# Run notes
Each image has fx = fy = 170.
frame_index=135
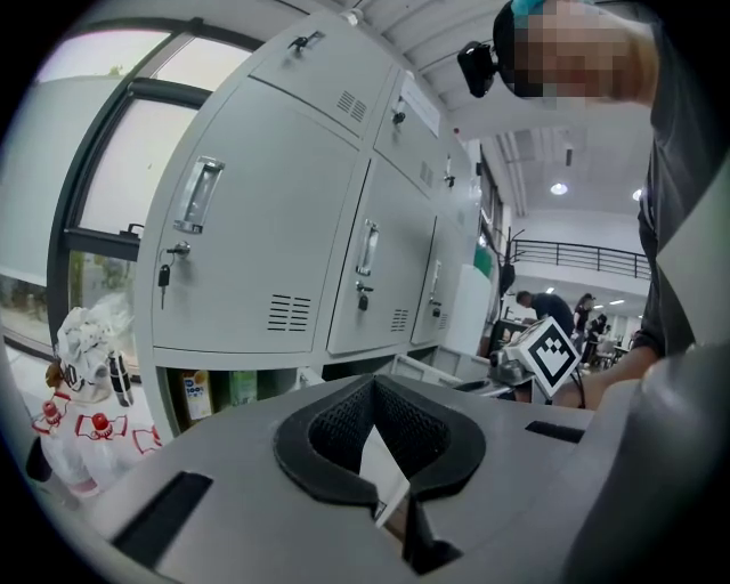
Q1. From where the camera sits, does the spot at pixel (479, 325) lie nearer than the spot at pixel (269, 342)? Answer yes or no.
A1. No.

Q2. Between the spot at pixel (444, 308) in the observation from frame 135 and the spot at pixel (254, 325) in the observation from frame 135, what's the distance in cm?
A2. 61.3 cm.

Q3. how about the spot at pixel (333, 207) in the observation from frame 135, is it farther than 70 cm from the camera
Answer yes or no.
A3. No.

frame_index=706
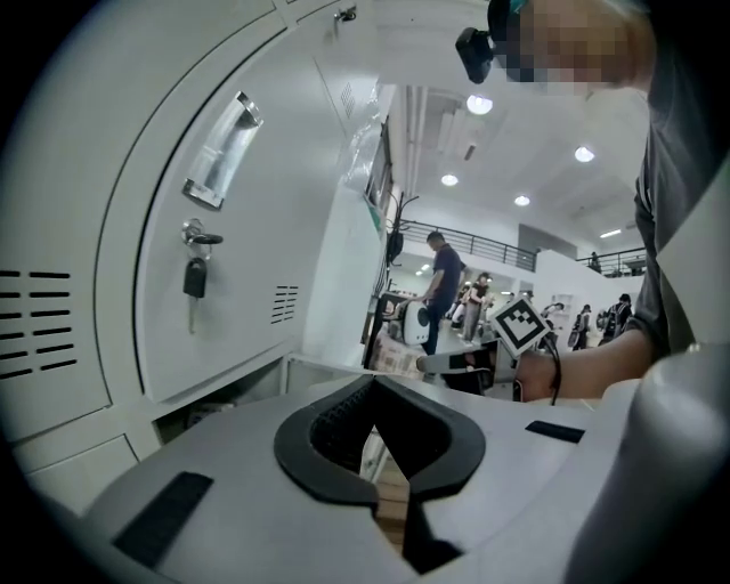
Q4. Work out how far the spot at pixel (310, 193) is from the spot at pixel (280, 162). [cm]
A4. 9.0 cm.

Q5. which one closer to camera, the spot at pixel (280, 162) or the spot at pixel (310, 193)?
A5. The spot at pixel (280, 162).

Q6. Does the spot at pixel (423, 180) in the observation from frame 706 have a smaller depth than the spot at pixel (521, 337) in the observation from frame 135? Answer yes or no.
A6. No.

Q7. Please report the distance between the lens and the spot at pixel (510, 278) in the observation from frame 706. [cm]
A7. 497.8 cm.

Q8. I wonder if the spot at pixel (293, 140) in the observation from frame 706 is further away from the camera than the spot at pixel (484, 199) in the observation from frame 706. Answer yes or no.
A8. No.

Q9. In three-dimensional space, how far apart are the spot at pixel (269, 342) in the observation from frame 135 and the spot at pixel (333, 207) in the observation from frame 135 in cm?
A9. 26.1 cm.

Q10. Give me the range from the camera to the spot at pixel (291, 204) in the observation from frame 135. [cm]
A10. 24.4 cm.

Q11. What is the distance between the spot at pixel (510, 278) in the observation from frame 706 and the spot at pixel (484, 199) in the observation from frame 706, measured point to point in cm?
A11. 286.6 cm.

